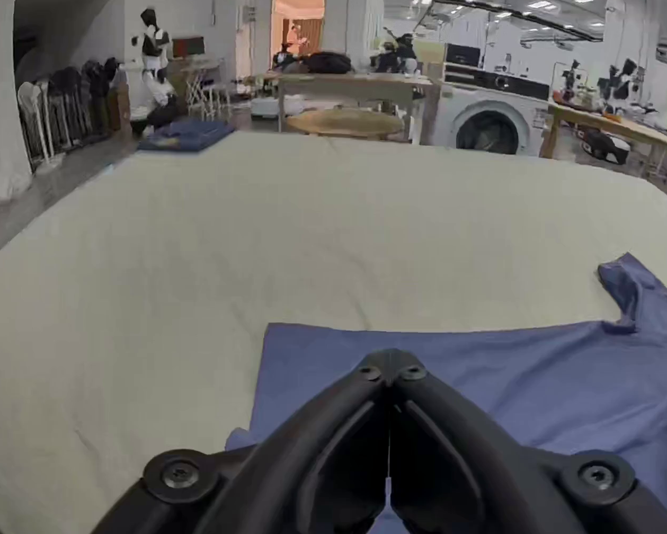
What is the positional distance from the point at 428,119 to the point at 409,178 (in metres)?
1.01

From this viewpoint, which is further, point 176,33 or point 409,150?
point 176,33

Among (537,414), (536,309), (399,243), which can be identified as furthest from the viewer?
(399,243)

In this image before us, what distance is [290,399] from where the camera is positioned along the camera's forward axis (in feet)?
0.83

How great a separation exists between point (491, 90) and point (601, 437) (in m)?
1.45

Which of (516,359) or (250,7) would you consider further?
(250,7)

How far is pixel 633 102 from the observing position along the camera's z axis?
215.7 centimetres

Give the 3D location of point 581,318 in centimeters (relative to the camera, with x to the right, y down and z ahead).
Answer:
(31.3, 8.2, 29.8)

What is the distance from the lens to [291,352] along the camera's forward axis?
29.1cm

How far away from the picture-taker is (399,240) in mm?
445

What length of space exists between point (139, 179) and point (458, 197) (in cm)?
73.6

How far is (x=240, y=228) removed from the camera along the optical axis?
46.8cm

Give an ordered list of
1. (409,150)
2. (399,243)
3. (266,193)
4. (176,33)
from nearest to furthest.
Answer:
1. (399,243)
2. (266,193)
3. (409,150)
4. (176,33)

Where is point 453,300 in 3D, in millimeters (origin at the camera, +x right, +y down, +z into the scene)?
(143, 43, 345)

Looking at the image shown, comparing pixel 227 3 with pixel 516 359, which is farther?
pixel 227 3

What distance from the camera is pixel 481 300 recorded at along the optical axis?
1.116 feet

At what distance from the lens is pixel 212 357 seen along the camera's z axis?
11.27 inches

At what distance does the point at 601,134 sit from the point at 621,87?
78.6cm

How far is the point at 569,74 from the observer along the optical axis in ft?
13.15

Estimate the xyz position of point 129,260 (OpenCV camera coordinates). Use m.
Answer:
(-0.309, 0.003, 0.396)

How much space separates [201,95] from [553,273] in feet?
15.50

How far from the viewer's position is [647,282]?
317mm

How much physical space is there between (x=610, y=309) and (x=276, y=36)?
6952mm
